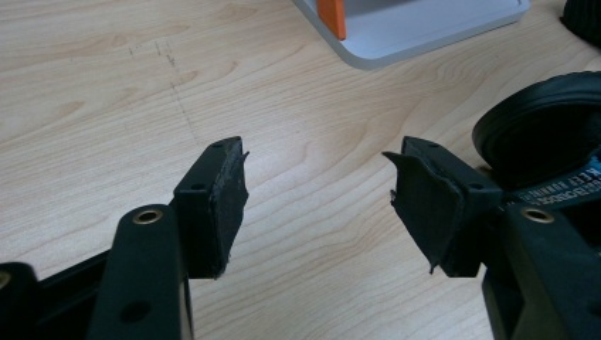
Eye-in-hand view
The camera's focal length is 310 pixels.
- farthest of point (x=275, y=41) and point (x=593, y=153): point (x=275, y=41)
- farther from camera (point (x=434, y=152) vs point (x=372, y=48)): point (x=372, y=48)
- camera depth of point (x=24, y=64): 23 cm
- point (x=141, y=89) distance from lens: 23 cm
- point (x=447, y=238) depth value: 8 cm
